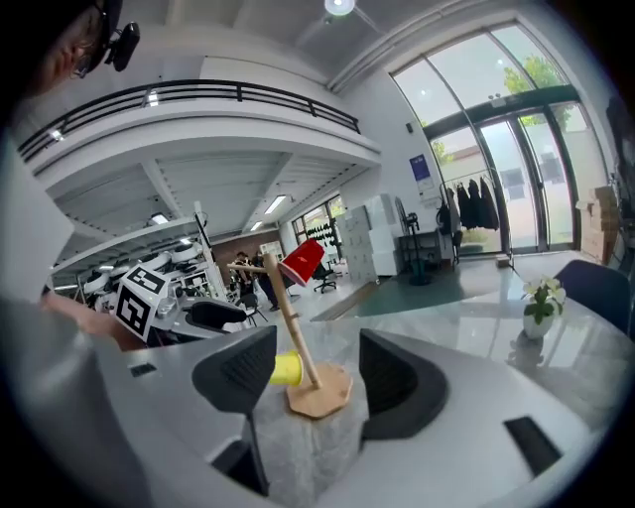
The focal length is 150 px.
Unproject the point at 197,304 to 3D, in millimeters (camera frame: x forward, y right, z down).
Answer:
(206, -208, 82)

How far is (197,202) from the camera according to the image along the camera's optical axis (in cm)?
110.0

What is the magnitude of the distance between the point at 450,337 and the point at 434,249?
9.065 feet

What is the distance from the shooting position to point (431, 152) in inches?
80.08

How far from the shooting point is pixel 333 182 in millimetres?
3875

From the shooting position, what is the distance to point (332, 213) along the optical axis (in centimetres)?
455.7

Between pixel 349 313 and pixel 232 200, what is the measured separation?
3.59 m

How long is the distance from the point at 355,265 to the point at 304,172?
8.253ft

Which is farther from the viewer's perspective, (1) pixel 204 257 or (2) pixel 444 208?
(2) pixel 444 208

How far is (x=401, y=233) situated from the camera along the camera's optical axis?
2.94 m

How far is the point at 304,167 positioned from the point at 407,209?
2.29 meters

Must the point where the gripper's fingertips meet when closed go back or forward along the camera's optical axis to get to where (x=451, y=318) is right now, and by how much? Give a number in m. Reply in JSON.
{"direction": "forward", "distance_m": 0.260}

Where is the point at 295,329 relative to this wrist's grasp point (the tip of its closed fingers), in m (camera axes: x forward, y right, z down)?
(0.159, -0.041, 0.088)

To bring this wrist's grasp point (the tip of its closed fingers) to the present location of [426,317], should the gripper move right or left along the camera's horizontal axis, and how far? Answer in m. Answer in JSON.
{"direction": "right", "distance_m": 0.367}

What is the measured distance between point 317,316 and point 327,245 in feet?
8.85

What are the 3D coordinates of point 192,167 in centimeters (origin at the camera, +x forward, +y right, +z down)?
(161.4, -188.1, -131.0)

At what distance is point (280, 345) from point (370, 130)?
4115 mm

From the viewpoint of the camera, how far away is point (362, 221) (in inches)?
126.28

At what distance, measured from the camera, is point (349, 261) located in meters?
3.82

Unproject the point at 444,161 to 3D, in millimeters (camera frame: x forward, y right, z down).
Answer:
(2092, 2366, -1817)

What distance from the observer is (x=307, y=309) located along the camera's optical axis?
3090mm

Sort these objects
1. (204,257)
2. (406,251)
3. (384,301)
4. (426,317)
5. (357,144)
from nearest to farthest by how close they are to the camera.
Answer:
(426,317) → (204,257) → (384,301) → (357,144) → (406,251)

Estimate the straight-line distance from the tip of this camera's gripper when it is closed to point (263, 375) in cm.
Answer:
4.8

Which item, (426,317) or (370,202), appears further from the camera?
(370,202)

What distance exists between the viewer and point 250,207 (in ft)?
13.52

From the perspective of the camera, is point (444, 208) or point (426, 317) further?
point (444, 208)

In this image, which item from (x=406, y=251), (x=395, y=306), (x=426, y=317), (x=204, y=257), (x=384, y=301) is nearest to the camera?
(x=426, y=317)
